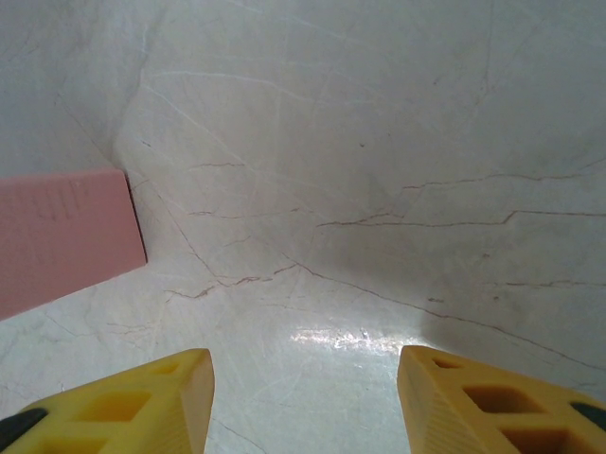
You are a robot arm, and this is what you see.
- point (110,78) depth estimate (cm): 14.4
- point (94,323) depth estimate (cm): 19.1
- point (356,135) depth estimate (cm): 9.9
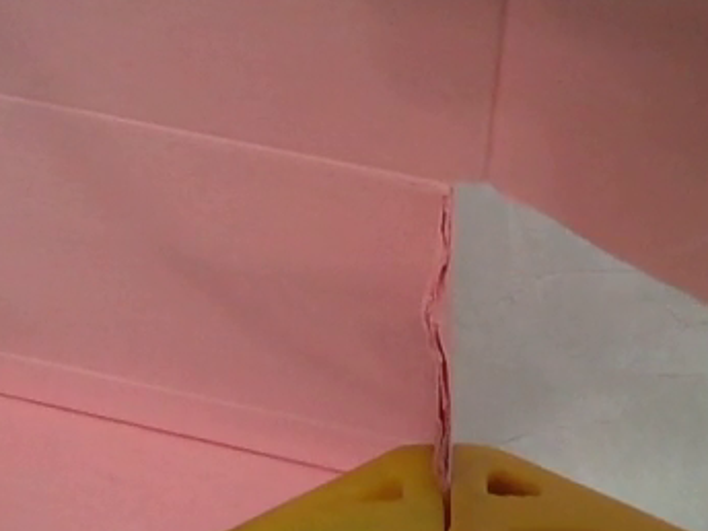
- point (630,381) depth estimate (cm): 20.6
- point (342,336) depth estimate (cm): 14.3
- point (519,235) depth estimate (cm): 22.2
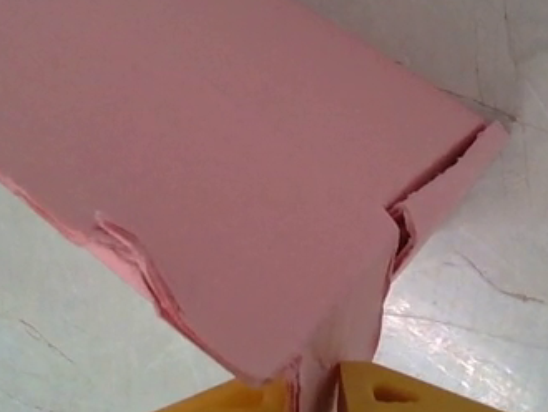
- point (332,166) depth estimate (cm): 10.5
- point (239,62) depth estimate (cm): 12.2
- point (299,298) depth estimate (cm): 8.1
